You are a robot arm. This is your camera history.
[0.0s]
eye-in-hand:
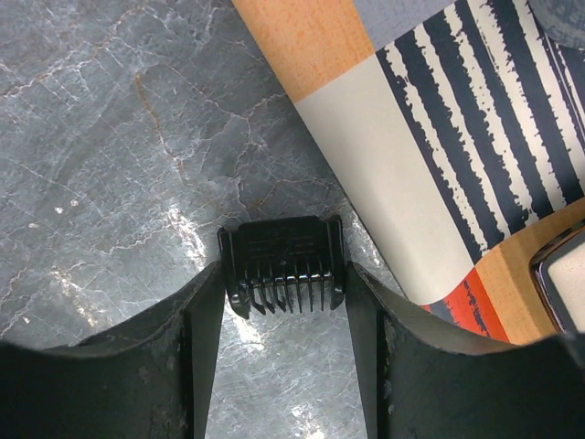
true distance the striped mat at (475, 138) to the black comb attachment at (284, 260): 3 inches
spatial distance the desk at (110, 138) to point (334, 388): 6 inches
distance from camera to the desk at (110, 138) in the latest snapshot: 5 inches
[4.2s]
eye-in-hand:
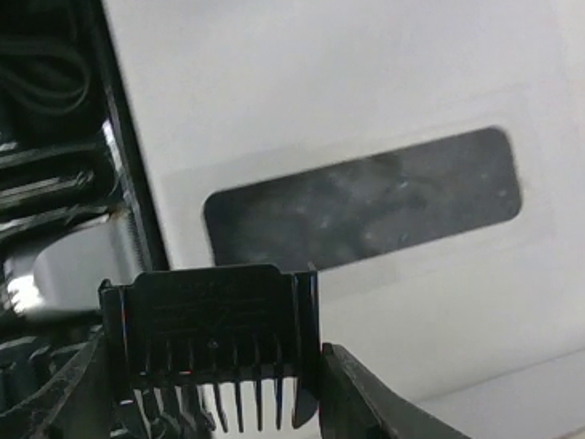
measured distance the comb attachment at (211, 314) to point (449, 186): 9 inches
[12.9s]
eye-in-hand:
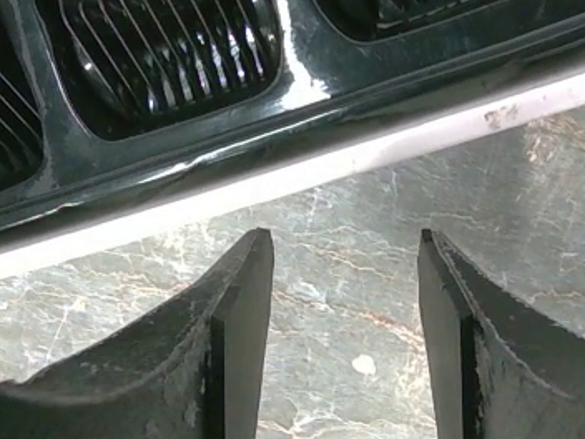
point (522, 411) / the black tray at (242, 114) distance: 4 inches
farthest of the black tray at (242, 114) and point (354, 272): point (354, 272)
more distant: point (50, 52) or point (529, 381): point (50, 52)
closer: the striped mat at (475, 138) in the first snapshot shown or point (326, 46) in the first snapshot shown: point (326, 46) in the first snapshot shown
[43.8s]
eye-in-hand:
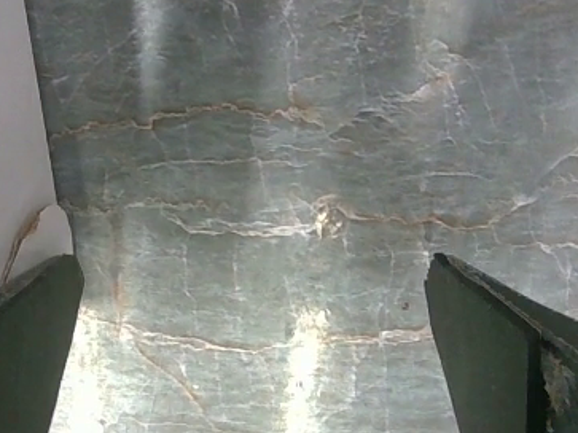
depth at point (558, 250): 6 inches
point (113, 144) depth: 6 inches
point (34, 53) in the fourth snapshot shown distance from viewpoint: 5 inches
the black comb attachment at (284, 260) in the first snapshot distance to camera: 5 inches
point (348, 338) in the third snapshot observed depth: 8 inches
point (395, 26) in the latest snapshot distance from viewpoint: 5 inches
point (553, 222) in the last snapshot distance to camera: 6 inches
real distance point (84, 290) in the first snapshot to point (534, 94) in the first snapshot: 8 inches
